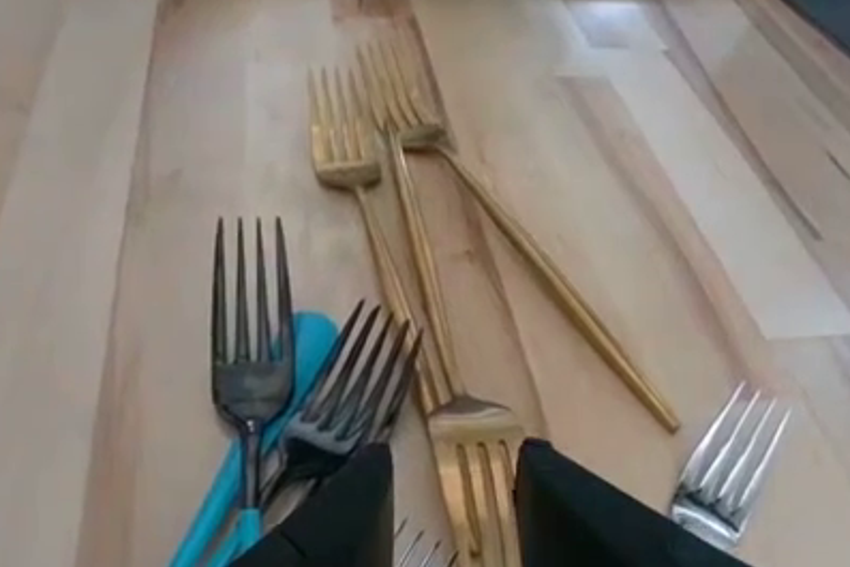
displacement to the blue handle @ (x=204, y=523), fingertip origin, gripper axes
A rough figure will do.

Left by 0.06 m; down by 0.05 m; forward by 0.06 m.

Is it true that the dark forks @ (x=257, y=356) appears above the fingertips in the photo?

Yes.

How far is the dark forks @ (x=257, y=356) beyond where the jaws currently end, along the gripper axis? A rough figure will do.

0.11 m.

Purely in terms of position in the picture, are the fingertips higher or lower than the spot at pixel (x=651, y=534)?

Higher.

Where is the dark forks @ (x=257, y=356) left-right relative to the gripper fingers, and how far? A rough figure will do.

Left by 0.06 m.

